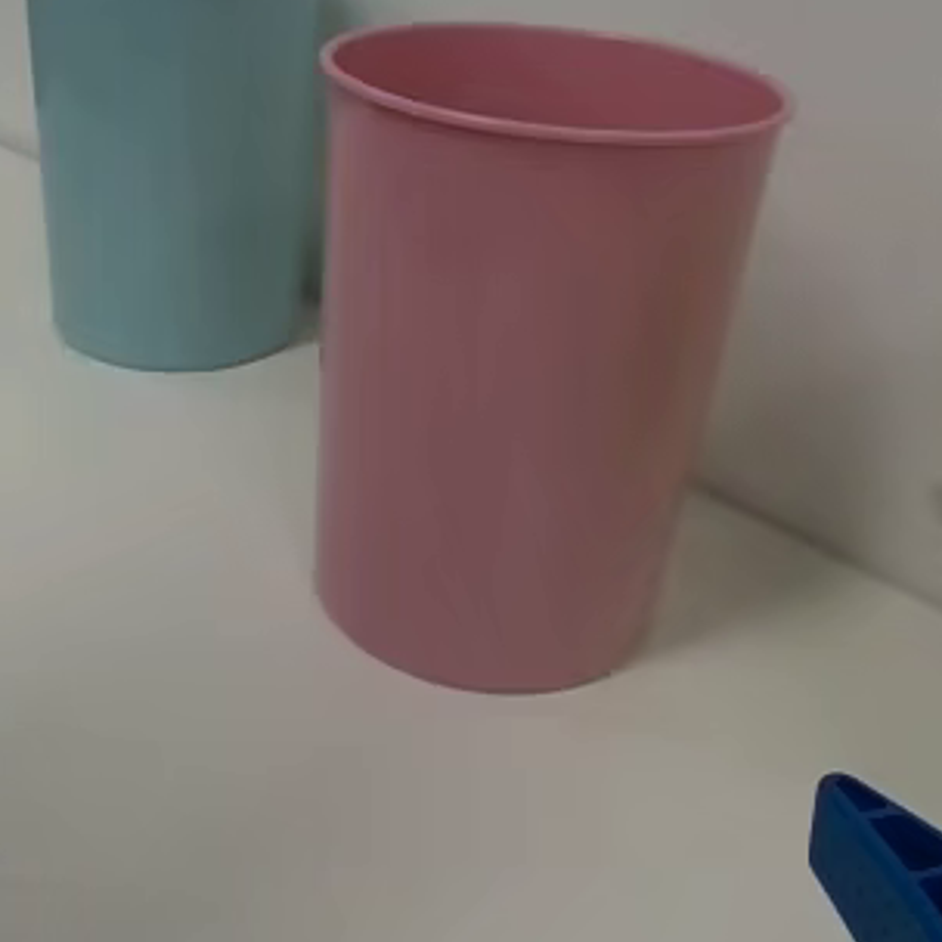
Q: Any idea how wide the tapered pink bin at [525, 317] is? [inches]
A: 5.6 inches
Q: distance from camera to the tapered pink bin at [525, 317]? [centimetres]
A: 39.1 centimetres
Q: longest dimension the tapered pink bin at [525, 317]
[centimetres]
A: 26.6 centimetres
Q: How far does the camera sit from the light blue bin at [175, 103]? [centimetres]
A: 61.8 centimetres
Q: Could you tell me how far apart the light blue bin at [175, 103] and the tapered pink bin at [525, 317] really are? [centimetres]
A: 30.2 centimetres
